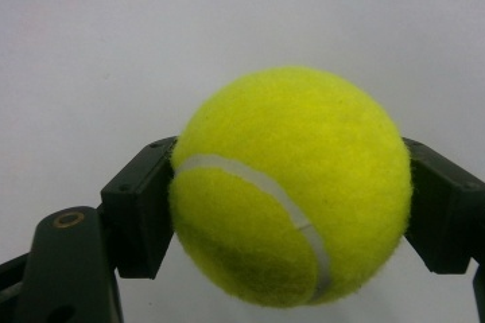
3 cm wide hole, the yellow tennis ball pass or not No
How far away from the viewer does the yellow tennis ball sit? 6.6 cm
